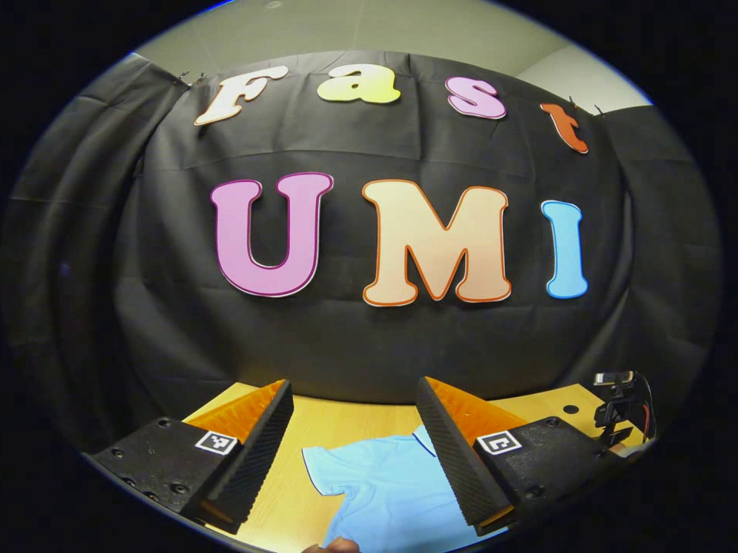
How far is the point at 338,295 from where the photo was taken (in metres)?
0.501

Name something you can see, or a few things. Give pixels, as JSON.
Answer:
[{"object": "stand", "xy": [619, 399]}]

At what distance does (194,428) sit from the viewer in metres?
0.059

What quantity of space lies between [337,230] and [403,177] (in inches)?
7.96

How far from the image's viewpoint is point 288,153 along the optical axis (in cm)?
51.0

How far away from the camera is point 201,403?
1.763ft

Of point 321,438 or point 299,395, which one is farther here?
point 299,395

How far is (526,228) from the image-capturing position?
48.7 cm

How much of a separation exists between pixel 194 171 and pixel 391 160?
546mm

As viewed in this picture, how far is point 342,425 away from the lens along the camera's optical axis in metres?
0.453

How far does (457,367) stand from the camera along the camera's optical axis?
0.523 metres

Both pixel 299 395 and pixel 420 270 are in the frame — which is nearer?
pixel 420 270

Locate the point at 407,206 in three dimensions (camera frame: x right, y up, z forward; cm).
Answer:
(8.2, 16.7, 49.3)

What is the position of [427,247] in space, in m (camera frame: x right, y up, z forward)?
(0.121, 0.067, 0.490)

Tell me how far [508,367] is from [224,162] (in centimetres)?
96.2

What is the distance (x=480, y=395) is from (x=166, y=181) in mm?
1134

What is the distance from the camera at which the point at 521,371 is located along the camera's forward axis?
51.3 centimetres
